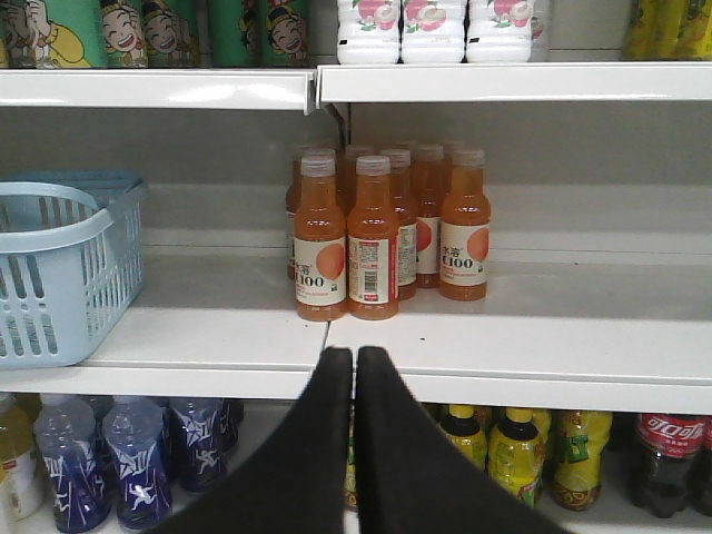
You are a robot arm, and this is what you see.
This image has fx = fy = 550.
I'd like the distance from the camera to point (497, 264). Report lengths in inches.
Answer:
I'd estimate 33.8 in.
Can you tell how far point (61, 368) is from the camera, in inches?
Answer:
22.8 in.
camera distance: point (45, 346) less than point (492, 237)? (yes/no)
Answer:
Yes
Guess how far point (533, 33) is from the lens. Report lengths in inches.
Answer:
That's 27.5 in.
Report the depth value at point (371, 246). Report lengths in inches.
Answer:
Close to 25.4 in.
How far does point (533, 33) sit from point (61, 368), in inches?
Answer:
Around 26.6 in.
